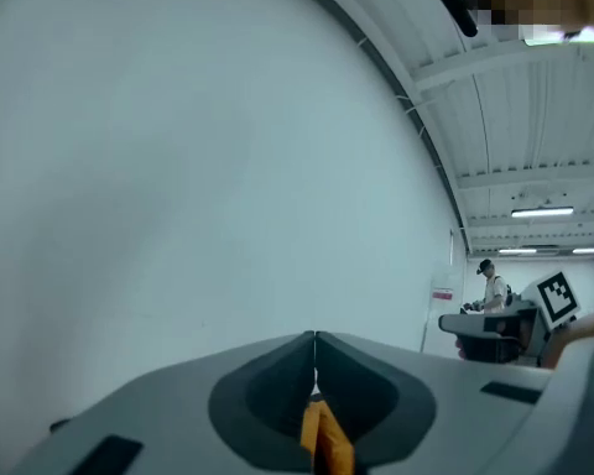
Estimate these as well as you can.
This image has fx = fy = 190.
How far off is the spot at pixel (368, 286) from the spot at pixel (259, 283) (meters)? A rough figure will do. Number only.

0.53

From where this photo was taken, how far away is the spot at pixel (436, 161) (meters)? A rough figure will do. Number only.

1.86

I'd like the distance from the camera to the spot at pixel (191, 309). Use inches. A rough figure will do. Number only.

15

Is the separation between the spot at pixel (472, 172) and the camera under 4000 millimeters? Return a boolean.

true

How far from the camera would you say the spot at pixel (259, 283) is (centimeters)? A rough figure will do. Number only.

48

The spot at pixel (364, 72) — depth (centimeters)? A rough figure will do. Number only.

94

